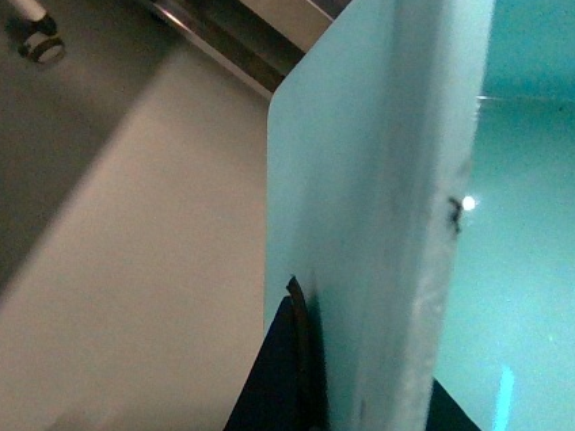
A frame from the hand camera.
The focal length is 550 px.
Question: Camera-to-surface at (568,119) range? [inches] Round it. Number only.
Answer: 6

Question: Find out if the surface at (505,339) is farther than 3 inches from the camera
Reply YES or NO.
Answer: YES.

Question: From the surface at (501,247), how far is the surface at (505,339)? [inches] Round it. Number only.
Answer: 1

